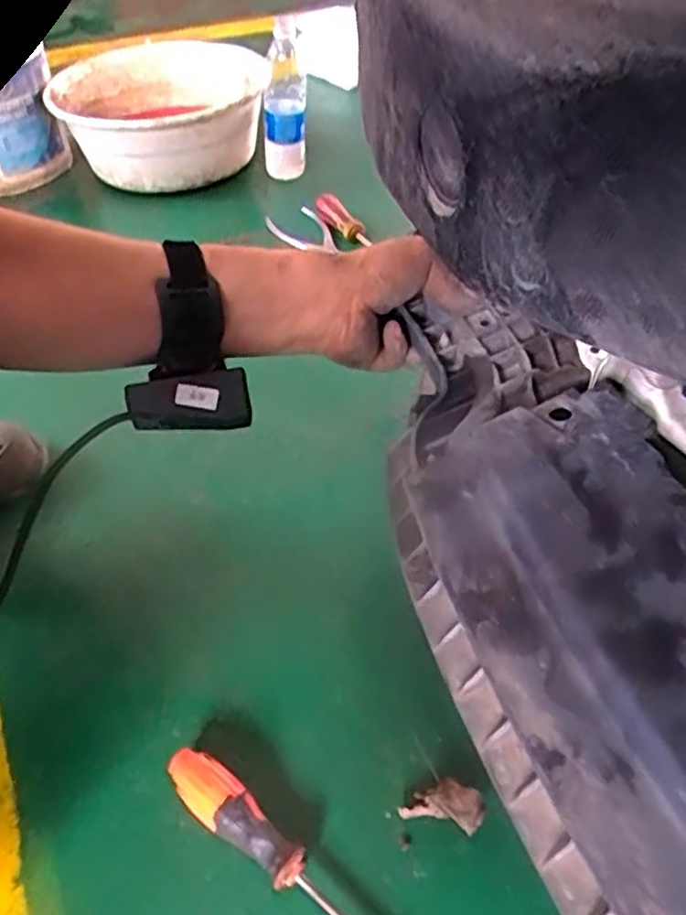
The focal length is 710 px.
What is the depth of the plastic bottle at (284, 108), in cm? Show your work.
Edge pixels: (285, 15), (284, 181)
Physical size ≈ 25.8 cm
Size in the image = √((285 − 284)² + (181 − 15)²) = 166 px
Depth = focal length × physical size / size in the image = 710 × 25.8 / 166 = 110.3 cm
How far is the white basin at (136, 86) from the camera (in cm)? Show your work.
Edge pixels: (42, 99), (261, 99)
Physical size ≈ 36.8 cm
Size in the image = 261 − 42 = 219 px
Depth = focal length × physical size / size in the image = 710 × 36.8 / 219 = 119.3 cm
